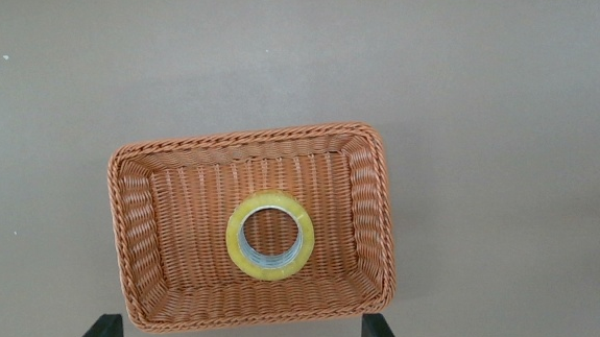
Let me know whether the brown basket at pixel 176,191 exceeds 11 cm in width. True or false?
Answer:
True
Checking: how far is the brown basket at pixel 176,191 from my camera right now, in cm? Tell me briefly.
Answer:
Measured from the camera, the brown basket at pixel 176,191 is 56.1 cm away.
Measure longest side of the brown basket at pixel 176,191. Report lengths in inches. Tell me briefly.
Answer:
A ruler laid along the brown basket at pixel 176,191 would read about 13.5 in.
